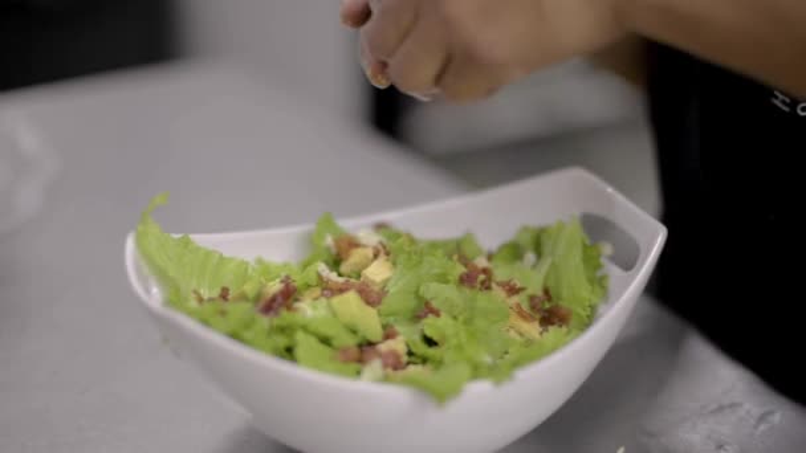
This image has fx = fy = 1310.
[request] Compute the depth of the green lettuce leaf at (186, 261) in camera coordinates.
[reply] approximately 0.788 meters
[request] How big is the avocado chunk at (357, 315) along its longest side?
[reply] approximately 0.036 meters
